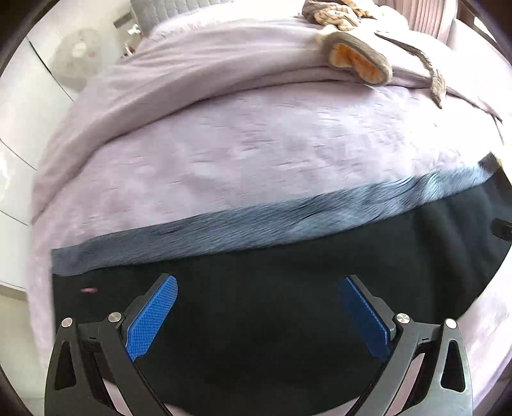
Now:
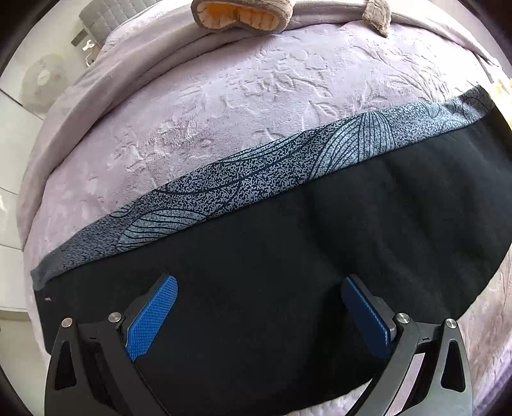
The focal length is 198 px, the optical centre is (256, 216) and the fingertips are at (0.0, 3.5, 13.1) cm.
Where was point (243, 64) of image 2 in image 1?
[349, 105]
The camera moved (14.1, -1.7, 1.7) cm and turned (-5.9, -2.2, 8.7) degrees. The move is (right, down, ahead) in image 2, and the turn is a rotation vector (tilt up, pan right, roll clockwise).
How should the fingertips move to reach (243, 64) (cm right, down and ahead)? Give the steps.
In image 1: (349, 105)
Lens distortion: too large to triangulate
Estimated depth ≈ 17.1 cm
Right of the camera ≈ -1.5 cm
Down from the camera ≈ -17.0 cm
From the fingertips = (right, down, depth) − fingertips = (-1.5, -17.0, 17.1) − (0.0, 3.5, 13.1) = (-1.5, -20.5, 4.0) cm
If I closed now, would that point be between the fingertips? no
